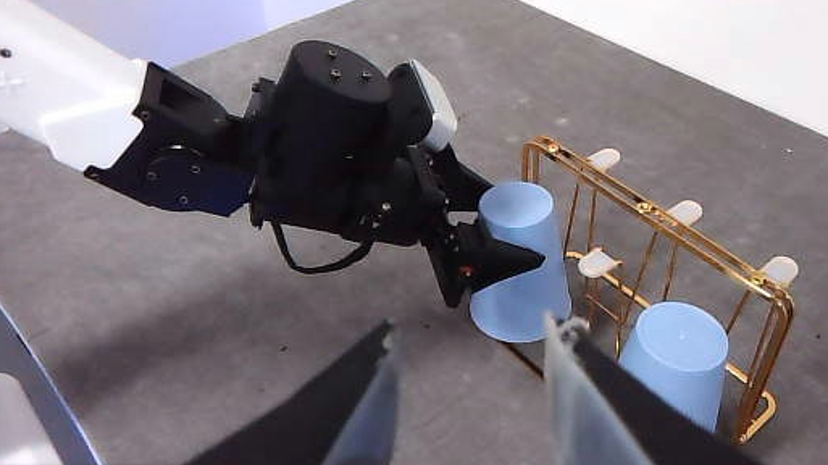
Q1. The rack at (665,233) is on the left or the right of the end effector?
[A] right
[B] left
A1. A

Q2. Determine if the end effector, advanced 59 cm along its pointing direction, would still be short of the rack at (665,233).
[A] Yes
[B] No
A2. B

